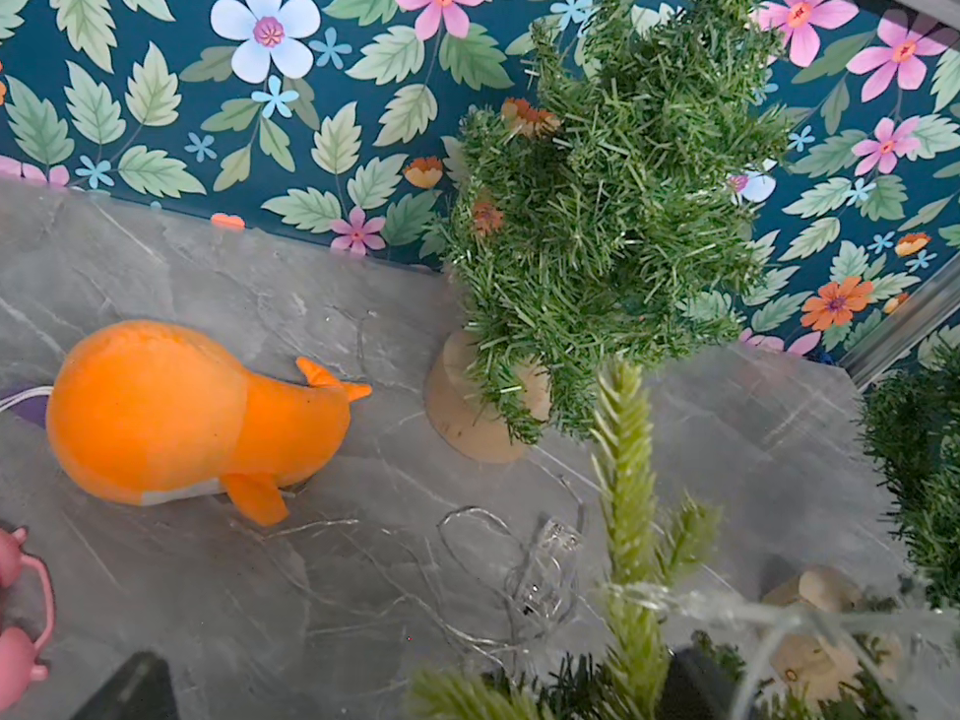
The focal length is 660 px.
Operator: L/R offset to the loose coil at <531, 573> from the tips?
Options: 0.08 m right | 0.08 m left
Robot: 0.08 m right
Operator: how far ahead along the gripper direction is the loose coil at <531, 573>
Options: 0.55 m | 0.30 m | 0.09 m | 0.17 m
Robot: 0.30 m
